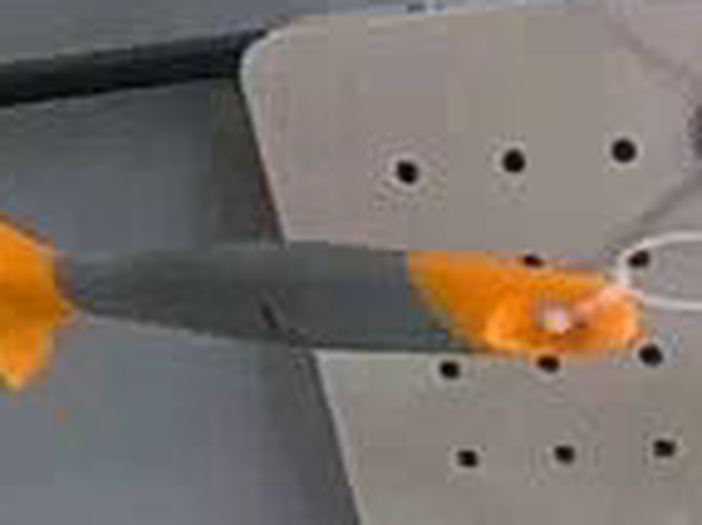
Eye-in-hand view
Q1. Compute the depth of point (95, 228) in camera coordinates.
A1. 360 millimetres

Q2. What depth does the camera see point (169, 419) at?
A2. 379 millimetres

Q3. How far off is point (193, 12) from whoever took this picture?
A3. 322 millimetres

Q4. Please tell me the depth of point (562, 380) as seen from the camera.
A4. 292 millimetres

